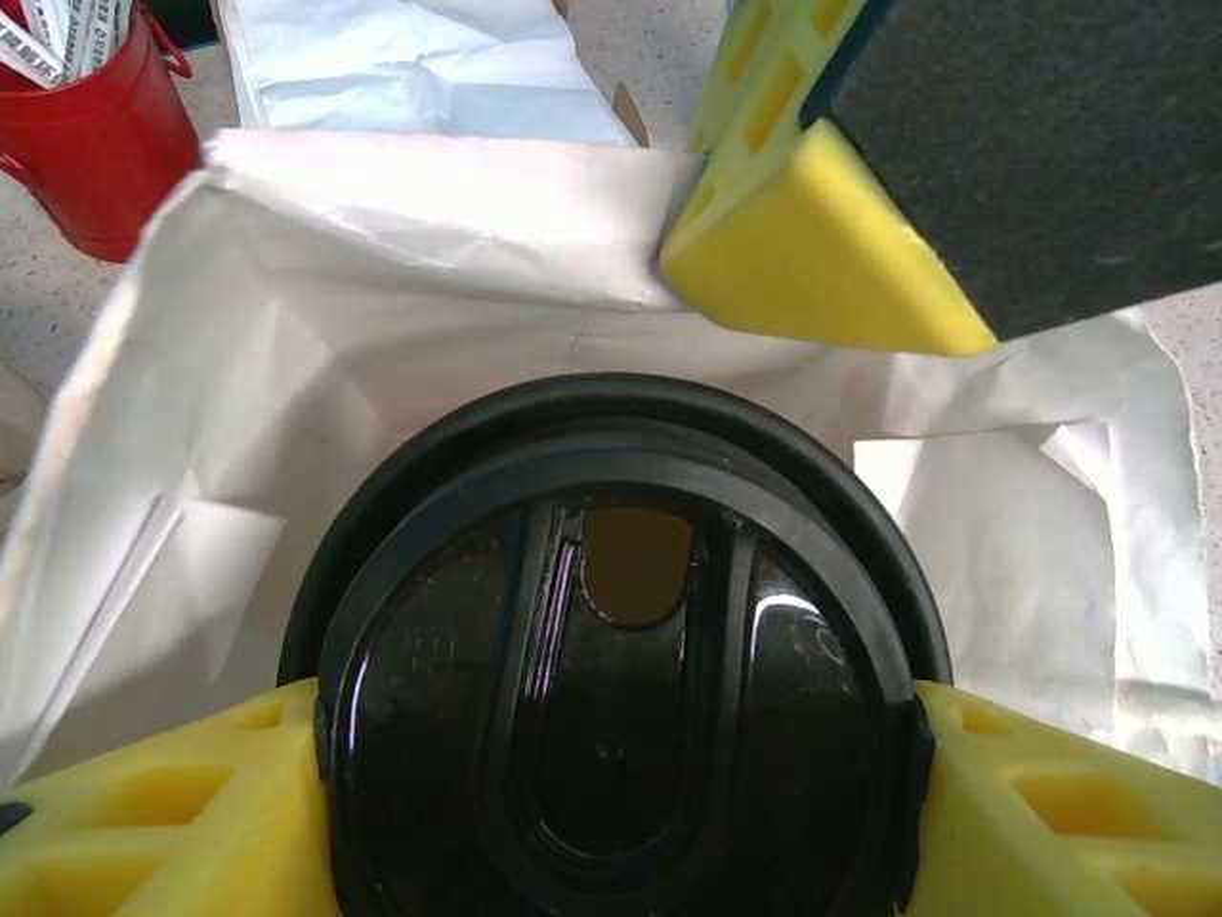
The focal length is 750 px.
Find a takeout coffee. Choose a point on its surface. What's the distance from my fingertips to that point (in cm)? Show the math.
Where the fingertips would meet: at (621, 730), depth ≈ 9.3 cm
Takeout coffee: at (621, 574), depth ≈ 8.5 cm
Ahead = object depth − fingertip depth = 8.5 − 9.3 = -0.8 cm
Right of the fingertips ≈ 0.0 cm
Down from the fingertips ≈ -2.1 cm
Total distance = √(ahead² + right² + down²) = √((-0.8)² + 0.0² + (-2.1)²) = 2.2 cm
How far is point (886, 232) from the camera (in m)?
0.071
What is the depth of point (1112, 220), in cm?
6.8
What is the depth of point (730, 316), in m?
0.097
